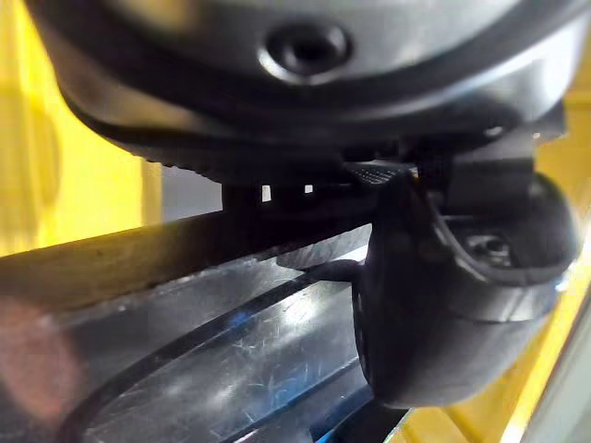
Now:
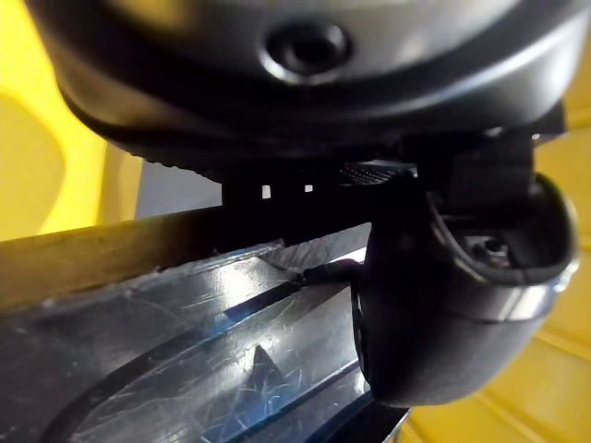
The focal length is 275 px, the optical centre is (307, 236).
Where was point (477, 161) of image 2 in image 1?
on the gripper
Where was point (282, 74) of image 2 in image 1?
moved
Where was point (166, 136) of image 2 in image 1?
on the gripper
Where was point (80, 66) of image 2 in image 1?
on the gripper
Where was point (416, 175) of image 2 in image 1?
on the gripper
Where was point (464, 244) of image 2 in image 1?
on the gripper
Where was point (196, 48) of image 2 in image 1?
on the gripper
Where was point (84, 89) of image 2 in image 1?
on the gripper
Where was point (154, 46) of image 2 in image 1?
on the gripper
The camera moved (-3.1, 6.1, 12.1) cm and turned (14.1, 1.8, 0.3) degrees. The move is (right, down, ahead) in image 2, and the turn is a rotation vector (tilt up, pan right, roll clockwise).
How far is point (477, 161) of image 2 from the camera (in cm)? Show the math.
Match in image 1: it moves with the camera, so can't triangulate
Estimated depth ≈ 5.4 cm
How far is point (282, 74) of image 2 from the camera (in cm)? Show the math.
Match in image 1: it moved, so can't triangulate
Estimated depth ≈ 4.8 cm
